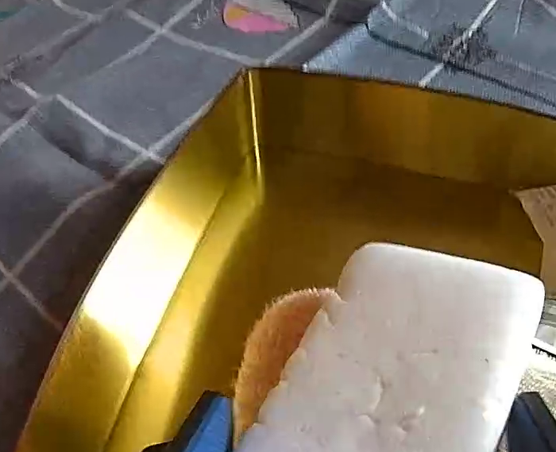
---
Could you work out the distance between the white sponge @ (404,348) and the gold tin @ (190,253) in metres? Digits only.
0.132
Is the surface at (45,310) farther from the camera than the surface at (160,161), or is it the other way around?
surface at (160,161)
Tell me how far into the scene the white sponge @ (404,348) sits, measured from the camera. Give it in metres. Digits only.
0.108
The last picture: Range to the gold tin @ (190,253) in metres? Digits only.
0.219
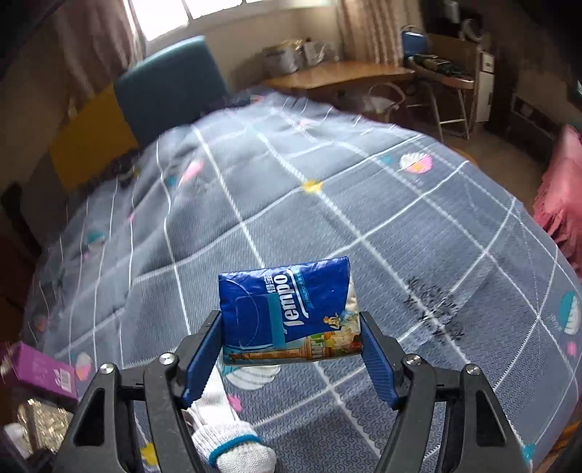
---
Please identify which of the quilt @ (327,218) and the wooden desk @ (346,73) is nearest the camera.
quilt
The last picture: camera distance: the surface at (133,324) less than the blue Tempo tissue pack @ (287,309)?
no
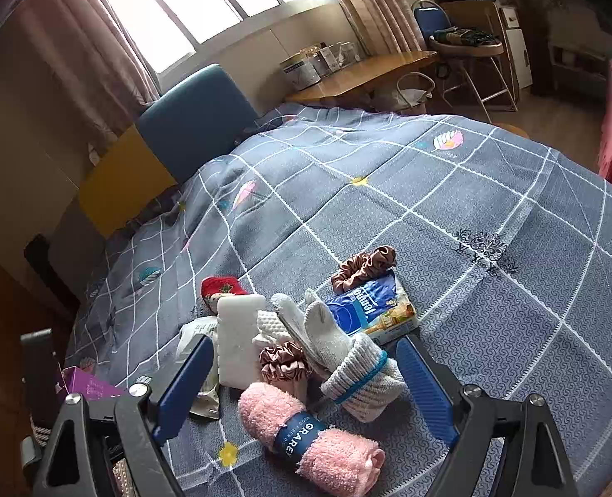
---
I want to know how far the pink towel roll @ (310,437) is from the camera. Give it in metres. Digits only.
0.140
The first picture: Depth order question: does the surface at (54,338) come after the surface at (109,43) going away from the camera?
no
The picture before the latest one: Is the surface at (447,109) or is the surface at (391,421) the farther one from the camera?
surface at (447,109)
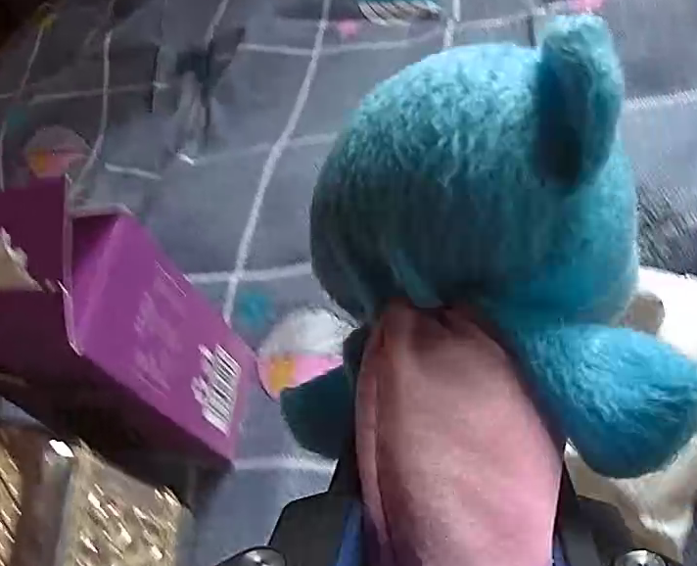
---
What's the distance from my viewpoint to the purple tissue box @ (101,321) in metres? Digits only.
0.194
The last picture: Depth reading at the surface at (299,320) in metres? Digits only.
0.308
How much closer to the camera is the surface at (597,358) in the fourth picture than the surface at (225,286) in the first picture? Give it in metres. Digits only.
0.121
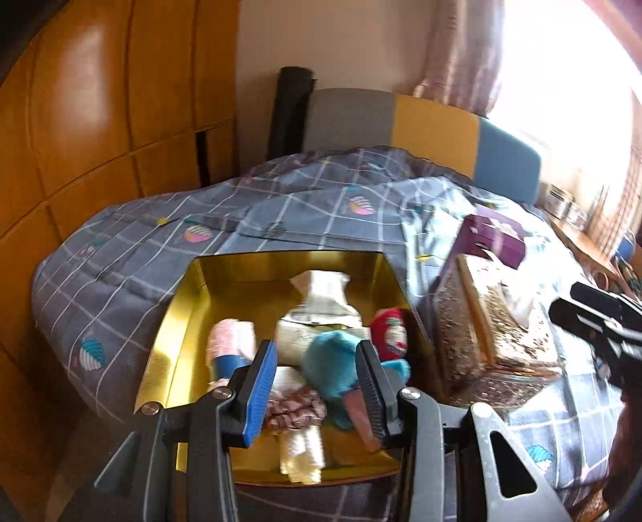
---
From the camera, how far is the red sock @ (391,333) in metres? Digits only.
0.249
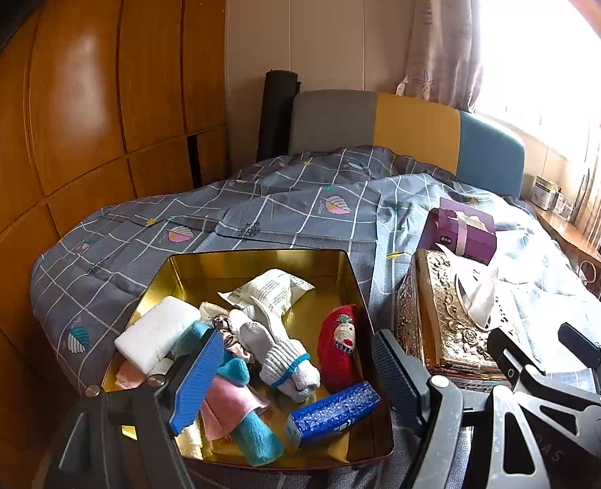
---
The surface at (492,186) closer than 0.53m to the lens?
no
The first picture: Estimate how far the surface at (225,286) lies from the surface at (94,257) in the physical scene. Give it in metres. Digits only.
0.069
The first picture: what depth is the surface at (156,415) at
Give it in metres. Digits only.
0.175
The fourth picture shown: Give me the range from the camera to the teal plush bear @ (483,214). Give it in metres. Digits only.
0.091
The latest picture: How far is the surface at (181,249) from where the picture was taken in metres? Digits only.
0.453
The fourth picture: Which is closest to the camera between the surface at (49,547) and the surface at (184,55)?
surface at (49,547)
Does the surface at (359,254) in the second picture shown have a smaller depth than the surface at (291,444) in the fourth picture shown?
yes
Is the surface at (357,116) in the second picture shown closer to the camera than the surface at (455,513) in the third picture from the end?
no
